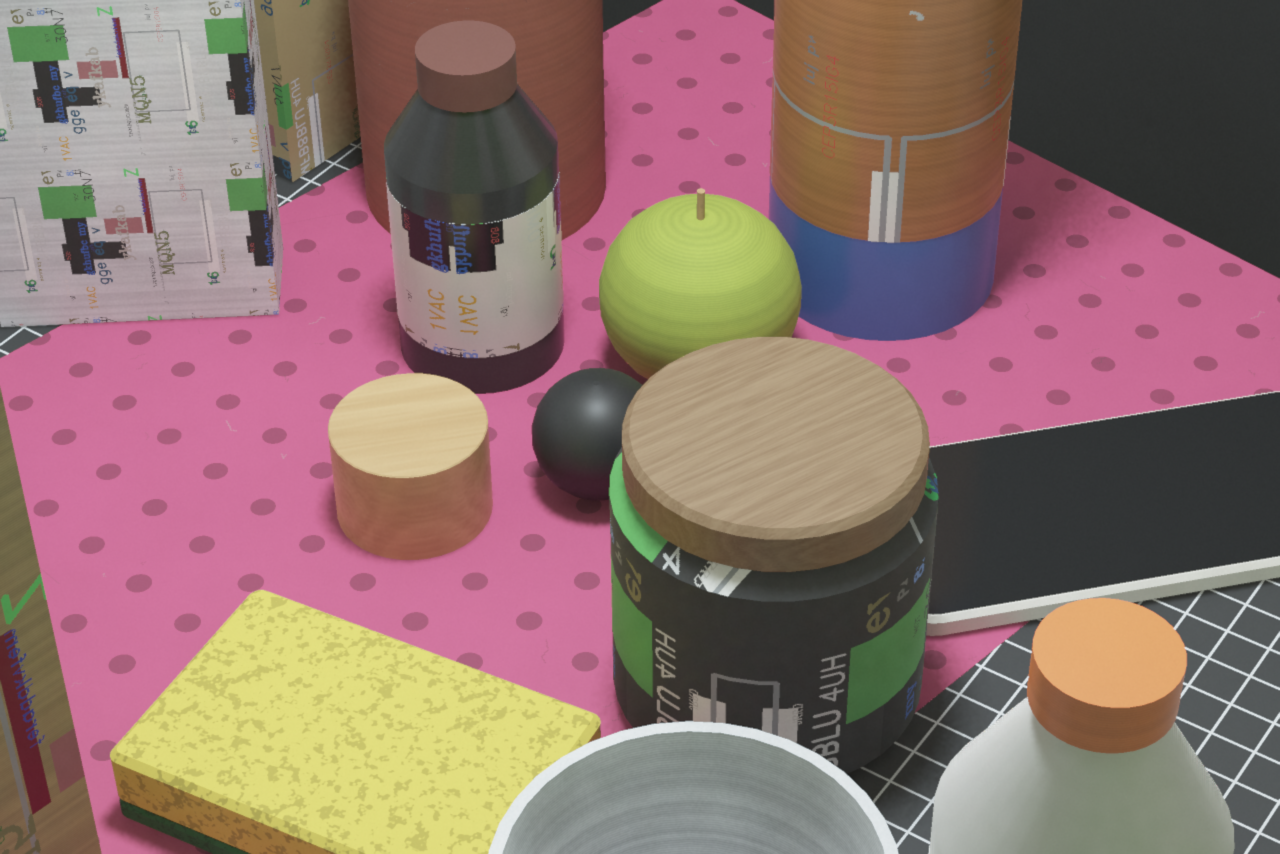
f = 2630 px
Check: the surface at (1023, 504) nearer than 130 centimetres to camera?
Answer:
yes
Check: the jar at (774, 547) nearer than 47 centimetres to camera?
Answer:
no
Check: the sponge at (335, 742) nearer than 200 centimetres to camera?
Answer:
yes
